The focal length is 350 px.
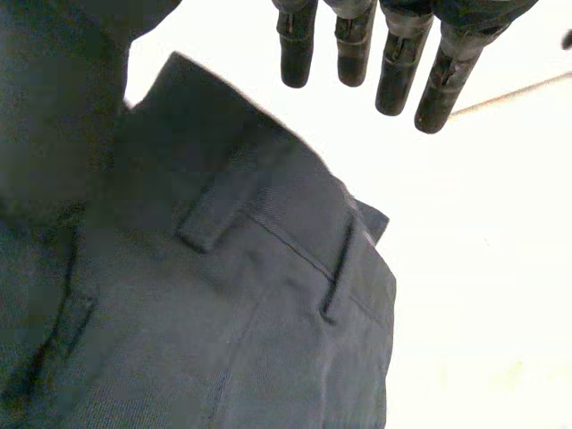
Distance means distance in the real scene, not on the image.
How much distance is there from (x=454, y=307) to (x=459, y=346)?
0.070 meters

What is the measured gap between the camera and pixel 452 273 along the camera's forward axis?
2.217 ft

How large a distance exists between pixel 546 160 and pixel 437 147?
8.99 inches

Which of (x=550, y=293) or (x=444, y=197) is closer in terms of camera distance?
(x=550, y=293)

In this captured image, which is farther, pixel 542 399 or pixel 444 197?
pixel 444 197

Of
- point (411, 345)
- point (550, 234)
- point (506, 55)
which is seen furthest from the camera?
point (506, 55)

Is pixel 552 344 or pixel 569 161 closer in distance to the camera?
pixel 552 344

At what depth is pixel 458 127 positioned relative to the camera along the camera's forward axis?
84.4 cm

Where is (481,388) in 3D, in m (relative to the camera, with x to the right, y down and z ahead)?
(0.316, 0.282, 0.556)

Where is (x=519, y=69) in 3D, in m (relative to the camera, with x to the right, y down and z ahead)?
(0.507, -0.305, 0.746)

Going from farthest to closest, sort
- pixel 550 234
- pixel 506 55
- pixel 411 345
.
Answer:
pixel 506 55 → pixel 550 234 → pixel 411 345

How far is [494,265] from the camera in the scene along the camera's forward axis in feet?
2.092

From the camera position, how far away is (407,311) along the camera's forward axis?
20.42 inches

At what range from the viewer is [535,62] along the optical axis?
28.69 inches

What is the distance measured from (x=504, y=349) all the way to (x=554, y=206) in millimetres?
274

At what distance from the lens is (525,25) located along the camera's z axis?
677 millimetres

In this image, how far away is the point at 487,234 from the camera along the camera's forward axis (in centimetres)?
67.4

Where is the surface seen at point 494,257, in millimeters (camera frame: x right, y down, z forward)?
(391, 85, 645)

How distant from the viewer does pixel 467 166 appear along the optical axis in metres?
0.776

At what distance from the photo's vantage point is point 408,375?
18.49 inches

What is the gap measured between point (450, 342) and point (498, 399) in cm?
10.4

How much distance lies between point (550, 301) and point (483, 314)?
0.100 m

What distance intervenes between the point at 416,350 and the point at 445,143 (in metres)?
0.534
